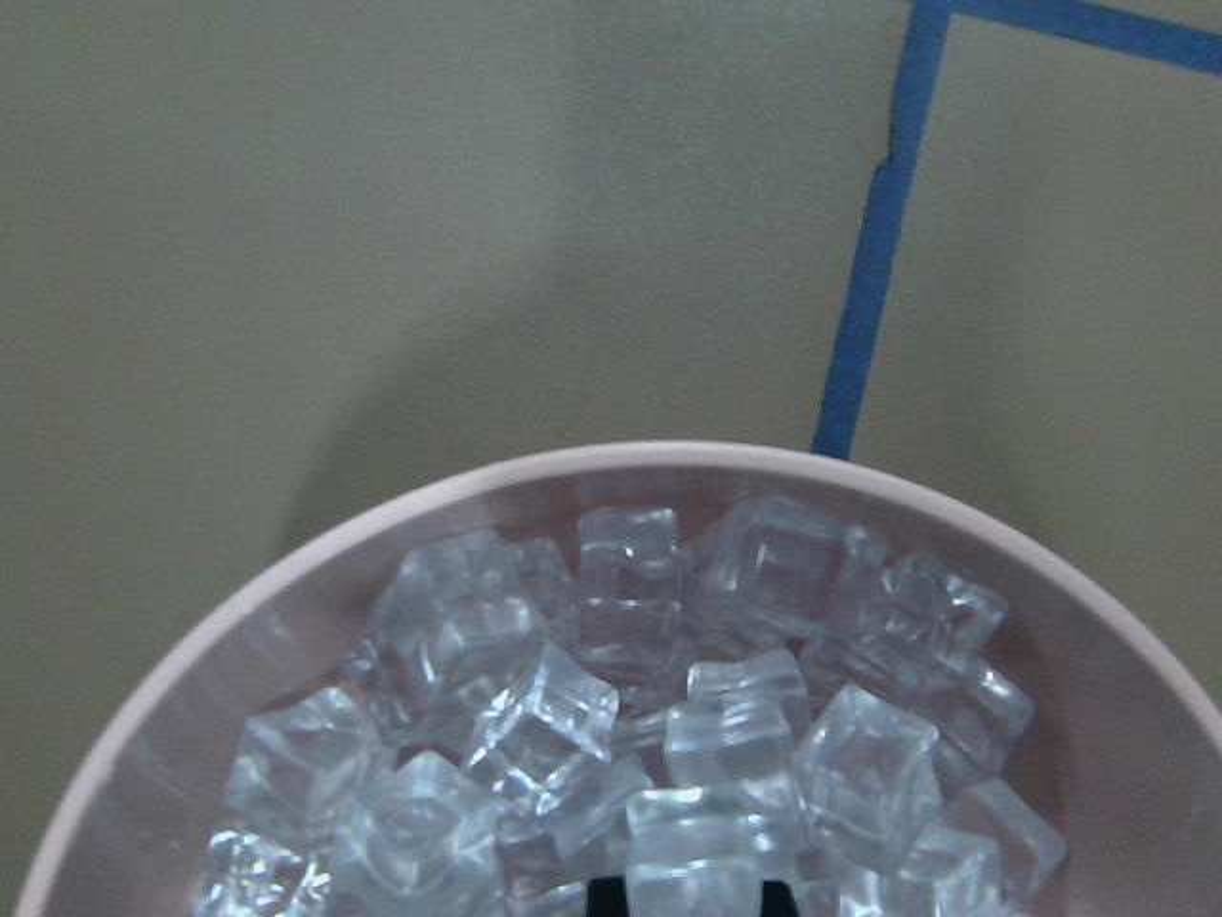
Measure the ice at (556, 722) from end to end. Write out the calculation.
Physical size: about 2.9 cm
Endpoints: (503, 795), (590, 676)
Size in pixels = sqrt((590 - 503)^2 + (795 - 676)^2) = 147 px
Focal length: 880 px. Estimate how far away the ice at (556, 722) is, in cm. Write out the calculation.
Distance = focal length * physical size / size in pixels = 880 * 2.9 / 147 = 17.4 cm
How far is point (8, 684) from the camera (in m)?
0.225
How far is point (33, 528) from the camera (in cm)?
22.3
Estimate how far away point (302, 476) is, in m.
0.224
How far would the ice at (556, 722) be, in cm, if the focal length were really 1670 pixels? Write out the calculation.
Distance = focal length * physical size / size in pixels = 1670 * 2.9 / 147 = 32.9 cm
